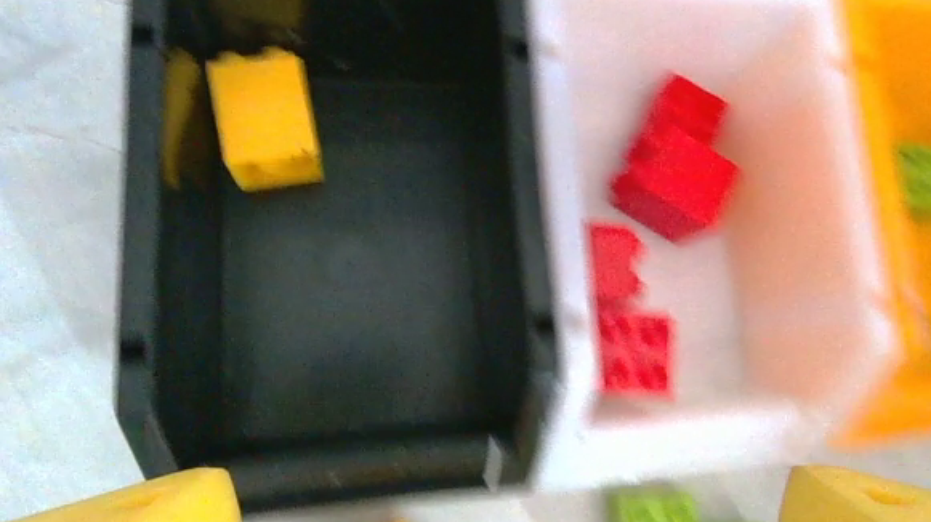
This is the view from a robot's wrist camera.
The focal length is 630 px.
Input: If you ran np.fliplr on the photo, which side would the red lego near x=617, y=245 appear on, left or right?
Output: left
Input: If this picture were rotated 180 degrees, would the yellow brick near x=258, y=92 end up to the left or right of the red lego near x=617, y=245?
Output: right
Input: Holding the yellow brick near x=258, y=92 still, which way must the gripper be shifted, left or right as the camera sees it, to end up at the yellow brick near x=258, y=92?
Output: left
